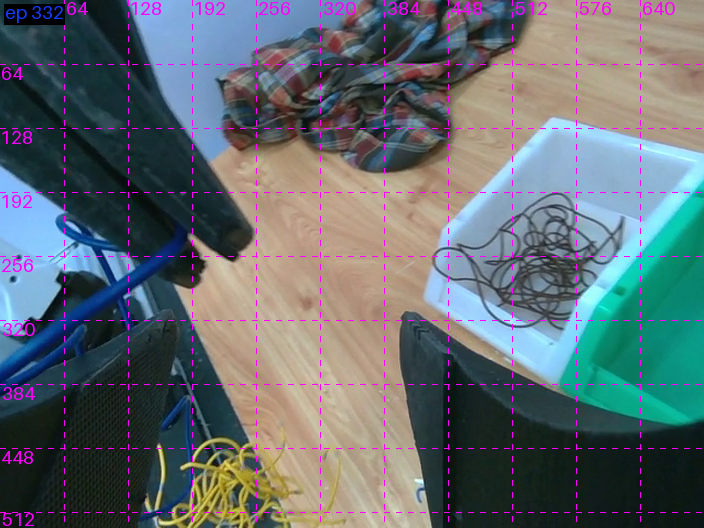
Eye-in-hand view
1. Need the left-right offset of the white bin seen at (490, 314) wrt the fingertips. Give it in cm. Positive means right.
14.0
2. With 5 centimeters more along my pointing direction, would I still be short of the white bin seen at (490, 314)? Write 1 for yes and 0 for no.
1
